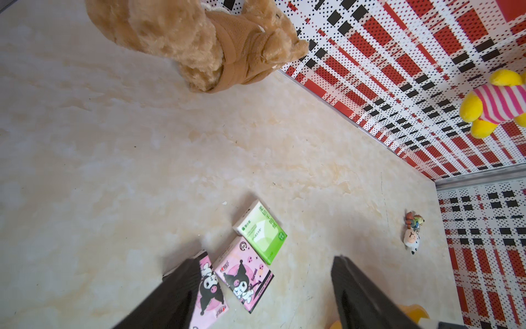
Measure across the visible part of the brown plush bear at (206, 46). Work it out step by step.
Actual size ≈ 27.8 cm
Edges: (122, 46), (308, 46)
Size in the image = 308 - 122 = 186 px
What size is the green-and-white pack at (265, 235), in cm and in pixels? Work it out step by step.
Actual size ≈ 7.5 cm
Edges: (244, 213), (279, 249)
Size in the image = √((279 - 244)² + (249 - 213)²) = 50 px
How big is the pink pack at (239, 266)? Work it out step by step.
Actual size ≈ 7.5 cm
Edges: (225, 250), (262, 293)
Size in the image = √((262 - 225)² + (293 - 250)²) = 57 px
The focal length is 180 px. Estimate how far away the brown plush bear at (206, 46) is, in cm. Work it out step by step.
Depth = focal length · actual size / size in the image = 180 · 27.8 / 186 = 26.9 cm
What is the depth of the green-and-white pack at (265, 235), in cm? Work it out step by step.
Depth = focal length · actual size / size in the image = 180 · 7.5 / 50 = 27.0 cm
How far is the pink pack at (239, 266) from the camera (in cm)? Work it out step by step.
Depth = focal length · actual size / size in the image = 180 · 7.5 / 57 = 23.7 cm
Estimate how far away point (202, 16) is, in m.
0.188
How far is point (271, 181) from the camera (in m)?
0.344
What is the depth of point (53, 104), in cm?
21.8
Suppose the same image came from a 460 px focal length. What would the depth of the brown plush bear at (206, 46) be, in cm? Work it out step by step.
Depth = focal length · actual size / size in the image = 460 · 27.8 / 186 = 68.8 cm
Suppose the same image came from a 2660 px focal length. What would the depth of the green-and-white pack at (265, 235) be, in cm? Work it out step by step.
Depth = focal length · actual size / size in the image = 2660 · 7.5 / 50 = 399.0 cm
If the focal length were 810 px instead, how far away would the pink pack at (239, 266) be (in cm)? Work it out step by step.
Depth = focal length · actual size / size in the image = 810 · 7.5 / 57 = 106.6 cm
